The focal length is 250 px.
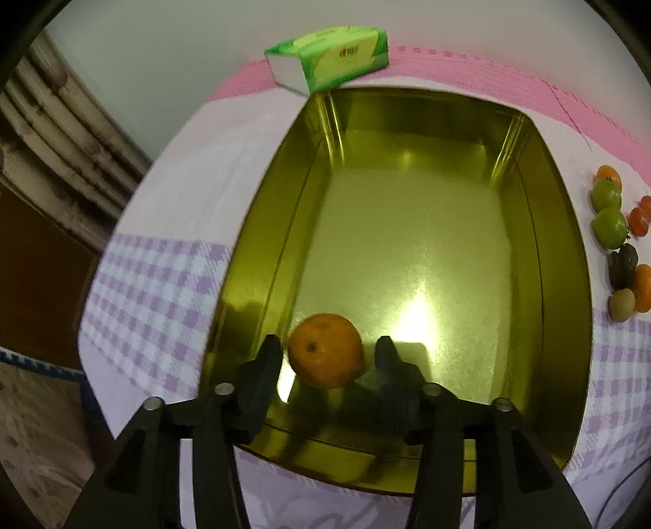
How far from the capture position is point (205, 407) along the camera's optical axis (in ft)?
0.221

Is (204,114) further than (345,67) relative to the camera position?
Yes

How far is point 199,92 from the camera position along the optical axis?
1.454 feet

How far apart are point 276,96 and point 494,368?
351mm

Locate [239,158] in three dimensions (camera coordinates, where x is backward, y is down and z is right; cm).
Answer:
(-21.3, -11.2, -8.4)

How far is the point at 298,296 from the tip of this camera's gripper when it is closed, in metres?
0.032

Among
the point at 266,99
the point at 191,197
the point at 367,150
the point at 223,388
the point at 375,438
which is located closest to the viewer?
the point at 223,388

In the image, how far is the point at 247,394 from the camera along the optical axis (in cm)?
7.4

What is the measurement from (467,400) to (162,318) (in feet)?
0.713

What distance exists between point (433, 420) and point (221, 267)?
15.9 cm

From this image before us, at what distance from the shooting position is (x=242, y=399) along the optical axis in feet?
0.238

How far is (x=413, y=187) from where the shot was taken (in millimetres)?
161

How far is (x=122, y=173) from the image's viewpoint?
0.659 m

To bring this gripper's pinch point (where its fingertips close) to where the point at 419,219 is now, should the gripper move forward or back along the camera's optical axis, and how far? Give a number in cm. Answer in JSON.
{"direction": "forward", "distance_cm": 2.1}

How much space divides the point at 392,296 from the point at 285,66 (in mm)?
288

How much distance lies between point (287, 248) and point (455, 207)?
0.380ft

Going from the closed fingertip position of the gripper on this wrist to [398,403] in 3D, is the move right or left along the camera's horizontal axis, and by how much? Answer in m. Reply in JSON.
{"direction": "right", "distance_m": 0.025}

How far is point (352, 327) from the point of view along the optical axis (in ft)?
0.375

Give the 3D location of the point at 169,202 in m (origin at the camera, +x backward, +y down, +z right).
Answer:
(-0.217, -0.076, -0.165)

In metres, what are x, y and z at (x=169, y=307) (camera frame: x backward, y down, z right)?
(-0.168, 0.026, -0.123)

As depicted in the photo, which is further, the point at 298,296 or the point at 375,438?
the point at 298,296

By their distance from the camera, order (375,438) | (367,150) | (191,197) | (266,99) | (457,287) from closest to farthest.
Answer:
1. (375,438)
2. (457,287)
3. (367,150)
4. (191,197)
5. (266,99)

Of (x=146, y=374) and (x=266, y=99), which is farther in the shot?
(x=266, y=99)

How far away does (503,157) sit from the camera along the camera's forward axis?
0.510 ft

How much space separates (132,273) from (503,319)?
30.9 centimetres

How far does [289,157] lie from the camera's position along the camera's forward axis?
0.460 feet

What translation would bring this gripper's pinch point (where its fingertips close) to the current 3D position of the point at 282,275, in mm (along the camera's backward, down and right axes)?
(-18, -35, -26)
